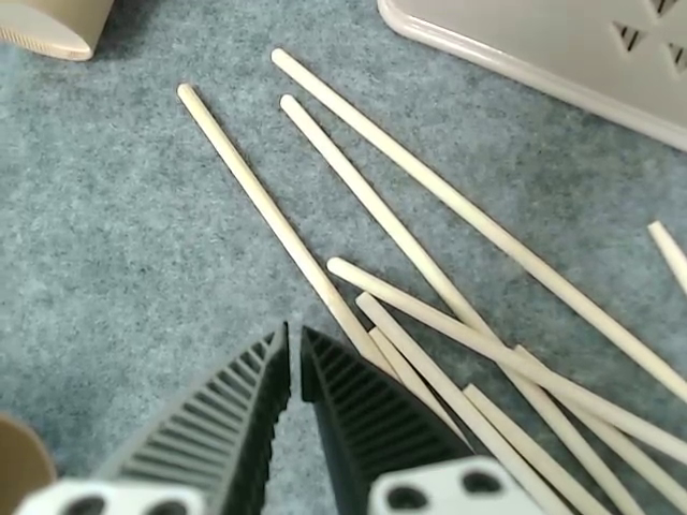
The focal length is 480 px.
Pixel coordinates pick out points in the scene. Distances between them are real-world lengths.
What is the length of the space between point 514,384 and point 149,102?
0.16 m

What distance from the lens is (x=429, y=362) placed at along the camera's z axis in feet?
0.51

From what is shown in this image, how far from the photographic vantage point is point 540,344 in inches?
6.21

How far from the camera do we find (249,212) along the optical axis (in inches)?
6.71

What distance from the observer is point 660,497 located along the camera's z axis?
14.5 centimetres

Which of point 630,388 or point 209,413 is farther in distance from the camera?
point 630,388

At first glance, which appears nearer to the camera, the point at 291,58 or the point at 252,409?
the point at 252,409

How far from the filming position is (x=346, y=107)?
6.83 inches

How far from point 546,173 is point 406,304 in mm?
67

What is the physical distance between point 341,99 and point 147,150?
0.07 m

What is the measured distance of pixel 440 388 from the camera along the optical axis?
6.06 inches

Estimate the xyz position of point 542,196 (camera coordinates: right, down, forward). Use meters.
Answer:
(0.068, -0.021, 0.166)

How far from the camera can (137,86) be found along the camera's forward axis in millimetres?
180

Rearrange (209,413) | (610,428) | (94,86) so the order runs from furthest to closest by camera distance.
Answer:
(94,86), (610,428), (209,413)

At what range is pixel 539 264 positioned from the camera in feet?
0.52

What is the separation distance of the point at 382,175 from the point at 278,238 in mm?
43

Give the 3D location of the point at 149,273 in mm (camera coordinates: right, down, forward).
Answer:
(-67, 5, 169)
